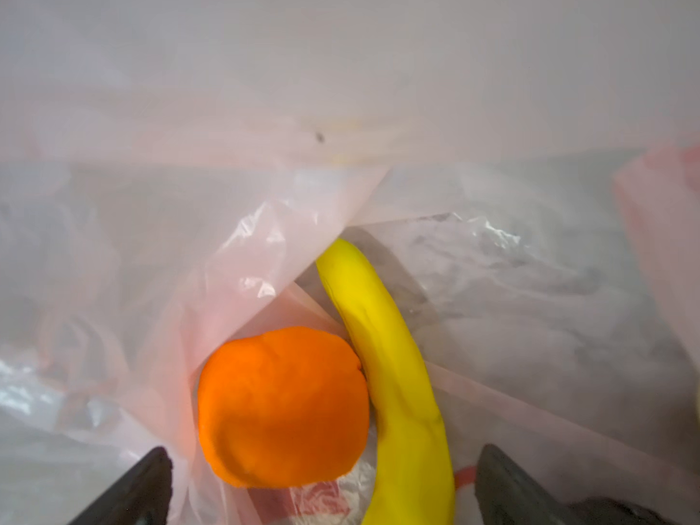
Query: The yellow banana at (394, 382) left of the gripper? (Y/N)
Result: N
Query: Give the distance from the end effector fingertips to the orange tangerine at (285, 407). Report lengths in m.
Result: about 0.028 metres
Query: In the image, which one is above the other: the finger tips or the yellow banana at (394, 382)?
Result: the yellow banana at (394, 382)
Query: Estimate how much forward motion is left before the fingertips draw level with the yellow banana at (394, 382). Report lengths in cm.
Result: about 4.1 centimetres
